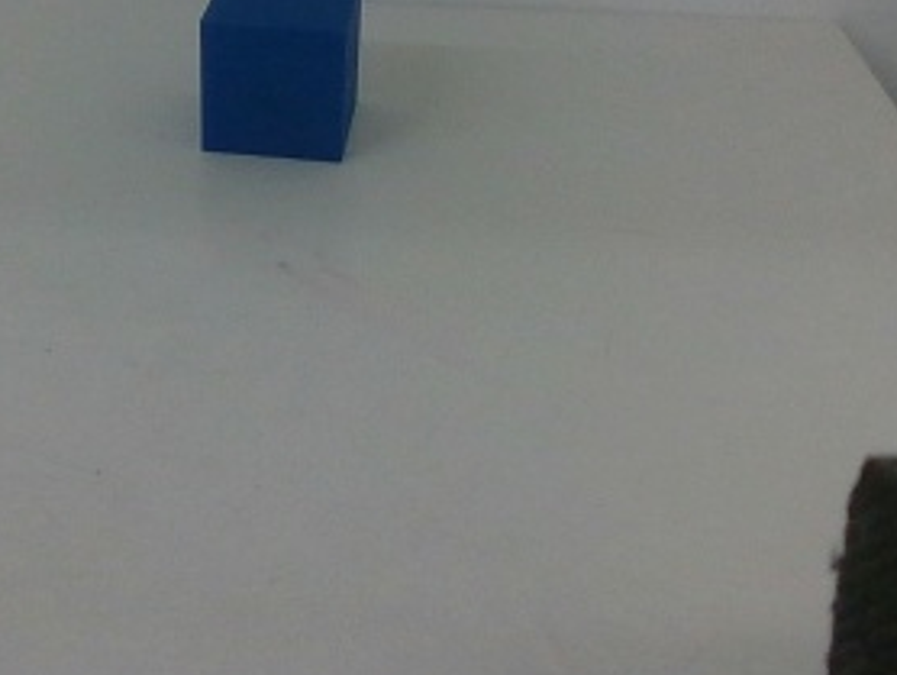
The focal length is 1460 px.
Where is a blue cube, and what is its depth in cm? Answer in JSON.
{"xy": [282, 62], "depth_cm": 49.0}
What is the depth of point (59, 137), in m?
0.518
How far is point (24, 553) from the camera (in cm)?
34.0
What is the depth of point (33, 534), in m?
0.345
